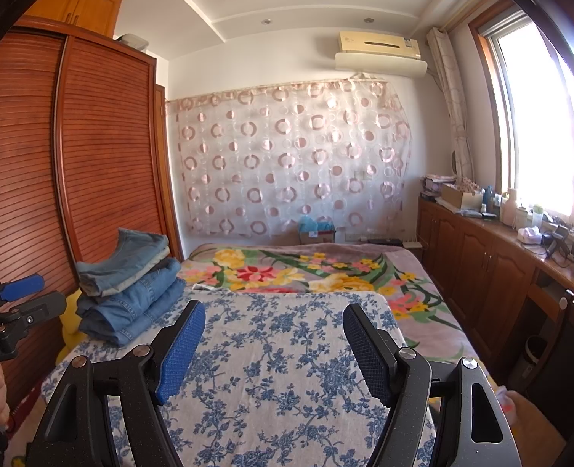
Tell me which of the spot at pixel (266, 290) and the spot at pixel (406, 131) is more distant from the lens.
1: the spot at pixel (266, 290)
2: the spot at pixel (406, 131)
2
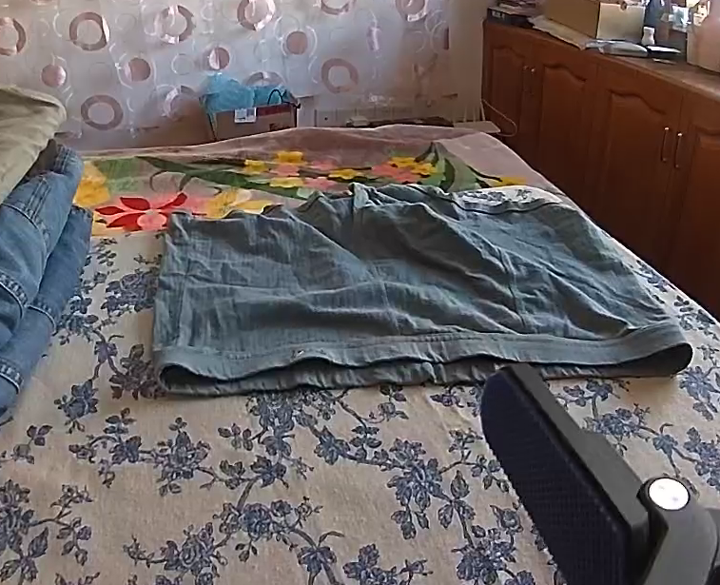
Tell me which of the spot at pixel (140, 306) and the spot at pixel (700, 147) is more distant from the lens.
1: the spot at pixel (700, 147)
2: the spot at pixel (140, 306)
1
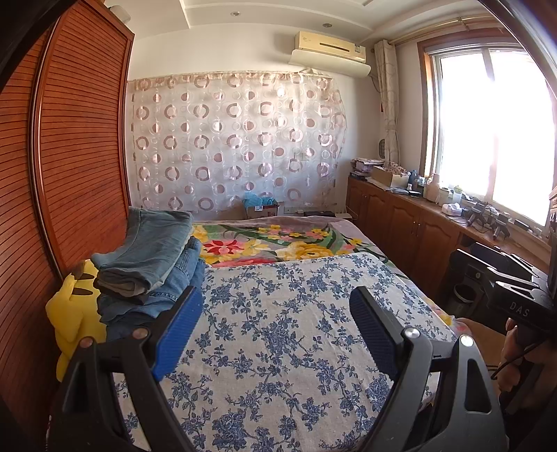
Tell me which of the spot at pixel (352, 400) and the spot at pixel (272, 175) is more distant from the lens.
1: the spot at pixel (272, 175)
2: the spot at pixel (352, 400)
1
